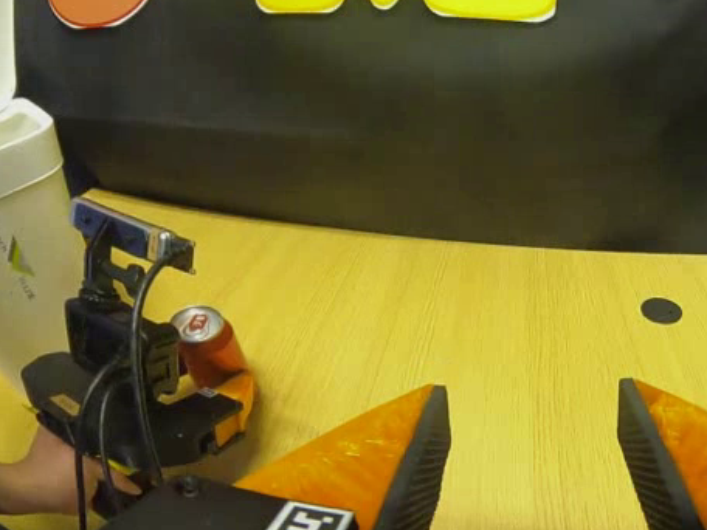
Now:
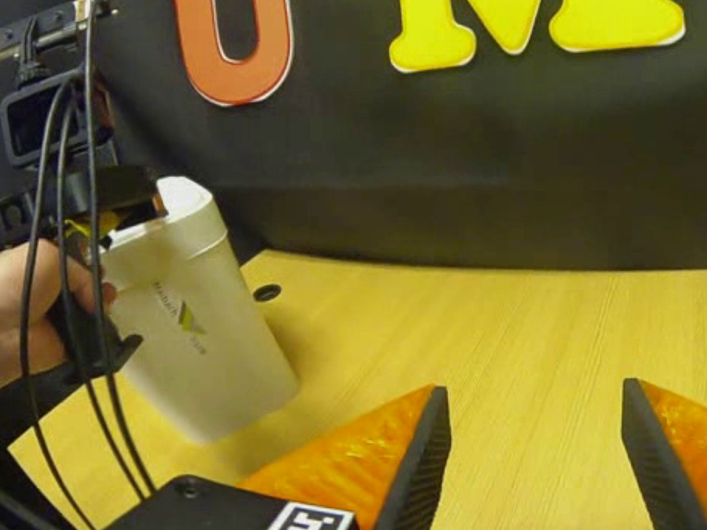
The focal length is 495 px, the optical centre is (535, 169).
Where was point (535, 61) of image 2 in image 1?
[401, 19]
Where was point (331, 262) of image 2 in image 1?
[158, 206]
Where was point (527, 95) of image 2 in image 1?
[387, 53]
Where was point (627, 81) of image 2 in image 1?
[488, 52]
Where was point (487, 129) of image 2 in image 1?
[336, 84]
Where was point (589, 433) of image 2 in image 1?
hidden
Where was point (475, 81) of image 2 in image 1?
[336, 31]
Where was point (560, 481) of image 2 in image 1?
hidden
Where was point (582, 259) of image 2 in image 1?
[410, 226]
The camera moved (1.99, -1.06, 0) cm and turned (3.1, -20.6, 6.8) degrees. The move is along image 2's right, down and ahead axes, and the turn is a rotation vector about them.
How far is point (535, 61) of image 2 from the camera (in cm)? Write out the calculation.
In image 1: (401, 19)
Lens distortion: too large to triangulate
Depth ≈ 52.9 cm
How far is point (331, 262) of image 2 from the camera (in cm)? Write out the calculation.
In image 1: (158, 206)
Lens distortion: too large to triangulate
Depth ≈ 81.8 cm
